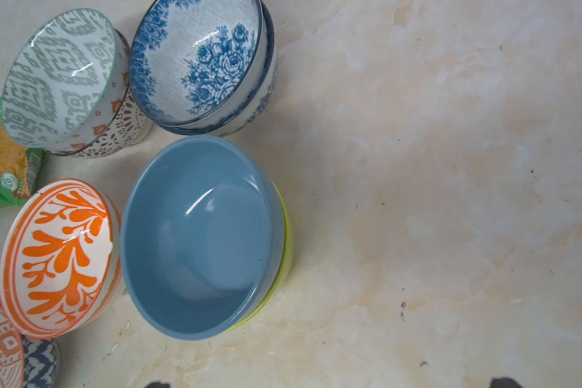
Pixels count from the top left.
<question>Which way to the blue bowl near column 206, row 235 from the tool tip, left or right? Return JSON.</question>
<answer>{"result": "left"}</answer>
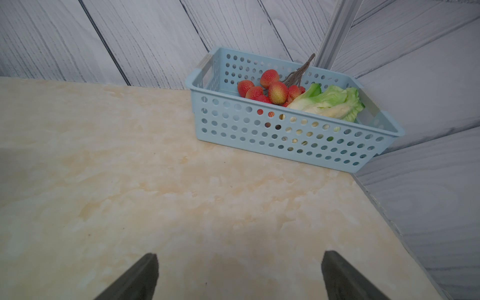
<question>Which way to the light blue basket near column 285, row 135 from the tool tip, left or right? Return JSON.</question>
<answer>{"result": "right"}</answer>
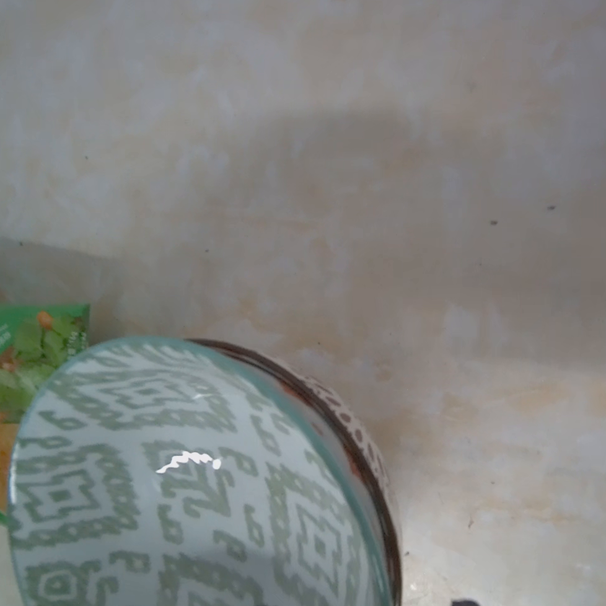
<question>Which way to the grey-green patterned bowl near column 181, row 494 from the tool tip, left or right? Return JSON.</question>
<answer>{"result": "left"}</answer>
